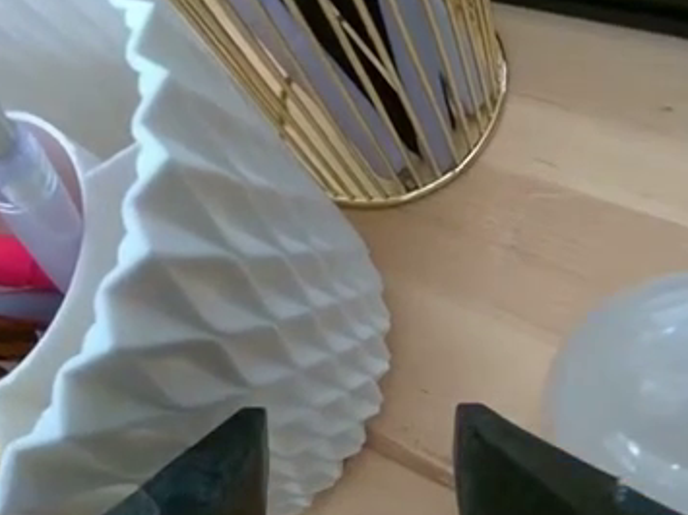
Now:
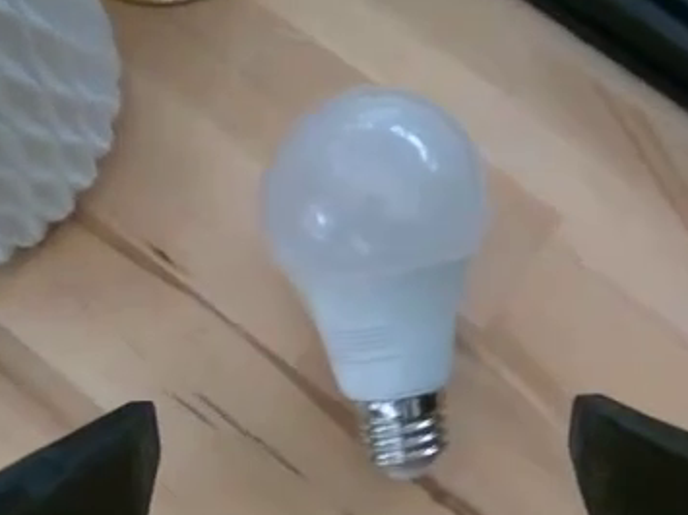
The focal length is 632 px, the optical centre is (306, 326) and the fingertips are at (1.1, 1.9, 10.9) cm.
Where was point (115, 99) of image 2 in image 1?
[385, 319]
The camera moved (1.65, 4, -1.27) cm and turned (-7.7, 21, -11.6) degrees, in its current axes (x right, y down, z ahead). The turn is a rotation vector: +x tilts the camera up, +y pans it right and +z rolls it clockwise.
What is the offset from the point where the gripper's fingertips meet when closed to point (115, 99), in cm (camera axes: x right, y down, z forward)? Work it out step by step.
Same point in image 1: (385, 319)
Lens distortion: small
With the camera's turn undone = (385, 319) rotated by (7.7, -21, 11.6) degrees = (160, 224)
Shift in y = 224 - 99 = 125 px
Pixels from centre = 224 - 326 = -102 px
Depth = (focal length × move down - pixels from centre × move ahead) / shift = (632 × 4 - (-102) × (-1.27)) / 125 = (2528 - 129.54) / 125 = 2398.46 / 125 = 19.2 cm
Right of the camera = (x - centre x) × depth / focal length = (115 - 306) × 19.2 / 632 = -5.8 cm
Down from the camera = (y - centre y) × depth / focal length = (99 - 326) × 19.2 / 632 = -6.9 cm
From the fingertips = (right, down, depth) - fingertips = (-5.8, -6.9, 19.2) - (1.1, 1.9, 10.9) = (-6.9, -8.8, 8.3) cm
Between the fingers? no
